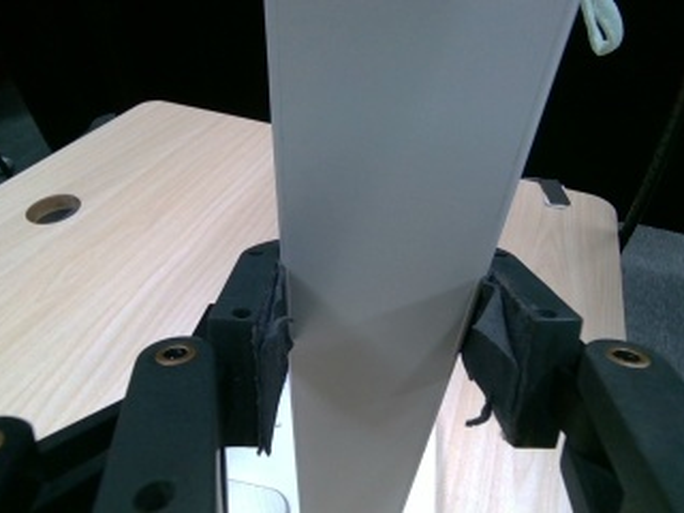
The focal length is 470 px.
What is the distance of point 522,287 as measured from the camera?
0.278 ft

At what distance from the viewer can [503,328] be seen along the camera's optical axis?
0.084 m

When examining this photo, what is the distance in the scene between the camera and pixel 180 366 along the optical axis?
0.066 meters

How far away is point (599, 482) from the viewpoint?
0.214ft

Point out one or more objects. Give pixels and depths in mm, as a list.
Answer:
- white post (396, 214): 82 mm

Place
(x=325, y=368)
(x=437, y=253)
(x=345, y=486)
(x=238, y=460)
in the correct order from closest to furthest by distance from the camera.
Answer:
1. (x=437, y=253)
2. (x=325, y=368)
3. (x=345, y=486)
4. (x=238, y=460)

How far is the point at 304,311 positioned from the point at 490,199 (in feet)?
0.140

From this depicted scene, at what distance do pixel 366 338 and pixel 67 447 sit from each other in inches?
2.26

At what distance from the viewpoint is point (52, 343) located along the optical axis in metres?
0.329

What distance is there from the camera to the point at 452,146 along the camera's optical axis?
74 millimetres

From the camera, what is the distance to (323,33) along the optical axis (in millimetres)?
65

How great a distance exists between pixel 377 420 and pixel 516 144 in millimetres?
82

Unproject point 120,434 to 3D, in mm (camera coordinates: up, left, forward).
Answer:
(-21, 26, 53)

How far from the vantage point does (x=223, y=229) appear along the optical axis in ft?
1.416

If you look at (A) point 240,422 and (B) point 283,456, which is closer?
(A) point 240,422

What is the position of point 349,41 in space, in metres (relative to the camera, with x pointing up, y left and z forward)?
(0.031, -0.001, 0.066)

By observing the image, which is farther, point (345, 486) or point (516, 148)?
point (345, 486)

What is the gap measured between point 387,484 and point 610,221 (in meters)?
0.417
